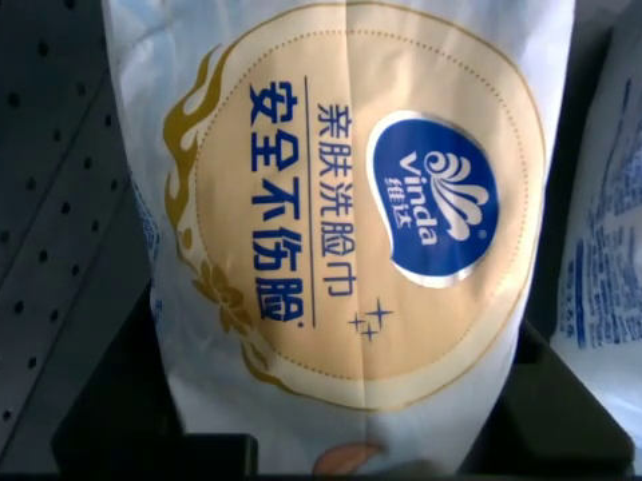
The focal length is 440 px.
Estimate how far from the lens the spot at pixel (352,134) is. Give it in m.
In this image, the depth of the spot at pixel (352,134) is roughly 0.070 meters.
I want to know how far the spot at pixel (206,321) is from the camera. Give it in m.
The spot at pixel (206,321) appears at a camera distance of 0.075 meters.
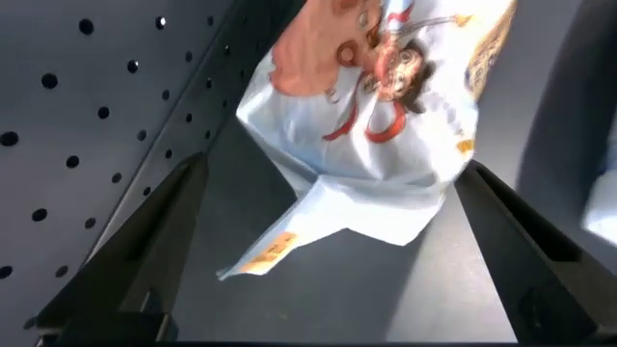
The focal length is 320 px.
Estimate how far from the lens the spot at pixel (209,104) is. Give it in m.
In this image, the depth of the spot at pixel (209,104) is roughly 0.197 meters.
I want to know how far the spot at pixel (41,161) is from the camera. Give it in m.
The spot at pixel (41,161) appears at a camera distance of 0.122 meters.
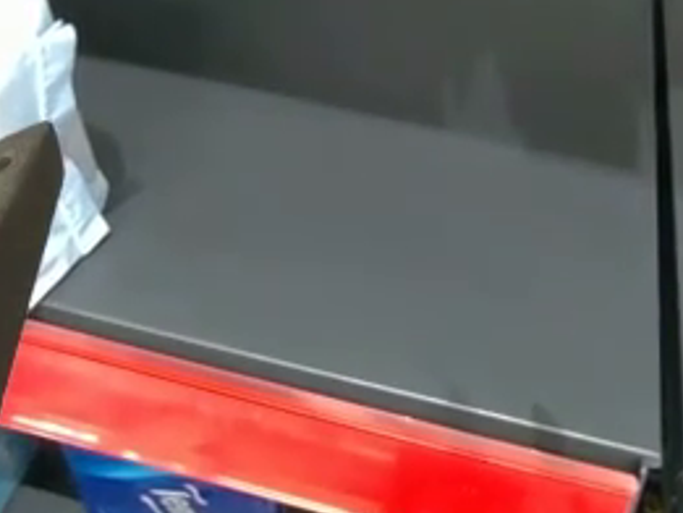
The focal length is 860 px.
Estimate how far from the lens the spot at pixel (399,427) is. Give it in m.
In this image, the depth of the spot at pixel (399,427) is roughly 0.294 meters.
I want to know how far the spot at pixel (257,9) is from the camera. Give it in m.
The spot at pixel (257,9) appears at a camera distance of 0.427 meters.
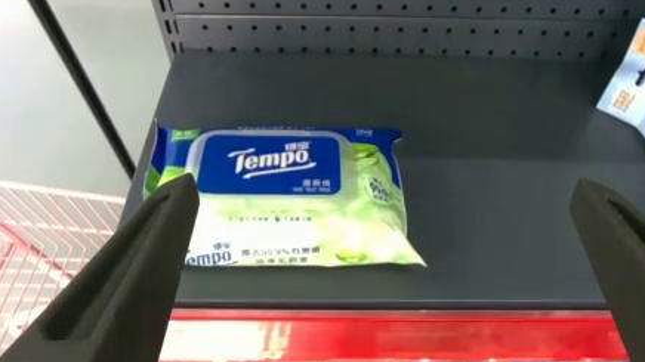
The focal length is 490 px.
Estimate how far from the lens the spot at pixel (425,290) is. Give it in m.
In this image, the depth of the spot at pixel (425,290) is roughly 0.329 meters.
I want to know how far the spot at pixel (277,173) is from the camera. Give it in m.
The spot at pixel (277,173) appears at a camera distance of 0.329 meters.
